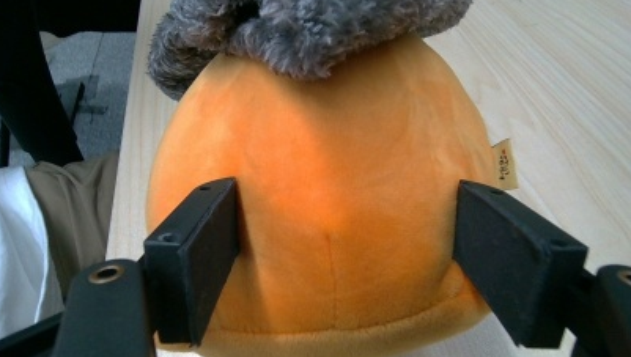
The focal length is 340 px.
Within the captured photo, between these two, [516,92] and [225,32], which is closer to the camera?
[225,32]

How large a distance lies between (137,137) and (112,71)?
1355 mm

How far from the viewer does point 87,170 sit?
303mm

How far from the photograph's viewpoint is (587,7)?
0.306m

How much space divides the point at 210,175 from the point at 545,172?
193mm

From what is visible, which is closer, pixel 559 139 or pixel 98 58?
pixel 559 139

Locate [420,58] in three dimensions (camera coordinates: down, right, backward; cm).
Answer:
(-3.4, 3.0, -9.6)

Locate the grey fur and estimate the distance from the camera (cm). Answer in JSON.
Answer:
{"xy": [317, 18], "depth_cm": 7.9}

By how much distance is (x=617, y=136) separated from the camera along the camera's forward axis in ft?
0.700

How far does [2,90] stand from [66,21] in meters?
1.085

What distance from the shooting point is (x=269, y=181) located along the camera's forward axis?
8.7 cm

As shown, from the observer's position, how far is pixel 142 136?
218mm

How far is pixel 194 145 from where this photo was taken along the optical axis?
0.093 m

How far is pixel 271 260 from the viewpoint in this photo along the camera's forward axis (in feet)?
0.281

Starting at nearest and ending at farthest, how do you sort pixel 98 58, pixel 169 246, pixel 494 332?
pixel 169 246 → pixel 494 332 → pixel 98 58

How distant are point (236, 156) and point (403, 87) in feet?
0.157

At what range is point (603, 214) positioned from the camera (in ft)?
0.593

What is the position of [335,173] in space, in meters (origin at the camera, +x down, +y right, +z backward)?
(-0.001, 0.005, -0.085)
